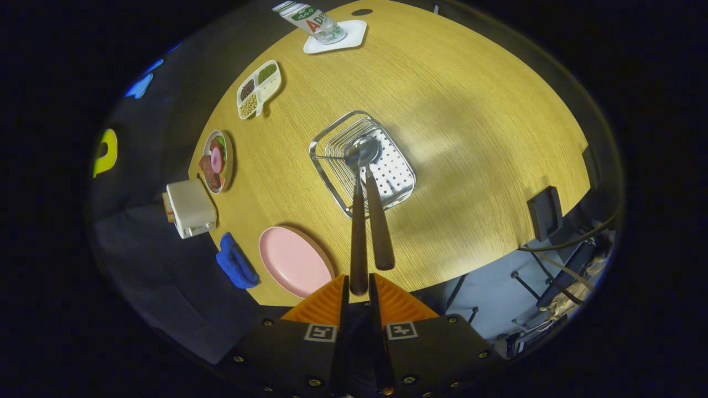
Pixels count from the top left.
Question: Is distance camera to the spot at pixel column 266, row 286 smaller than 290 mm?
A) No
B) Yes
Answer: A) No

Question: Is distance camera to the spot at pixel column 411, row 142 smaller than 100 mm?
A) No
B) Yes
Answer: A) No

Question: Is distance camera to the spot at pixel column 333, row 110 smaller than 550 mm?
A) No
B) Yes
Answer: B) Yes

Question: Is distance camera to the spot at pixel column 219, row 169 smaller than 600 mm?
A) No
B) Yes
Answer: B) Yes

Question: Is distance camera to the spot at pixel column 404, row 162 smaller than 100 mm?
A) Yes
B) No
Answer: B) No

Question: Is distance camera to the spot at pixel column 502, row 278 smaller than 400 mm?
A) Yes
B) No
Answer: B) No

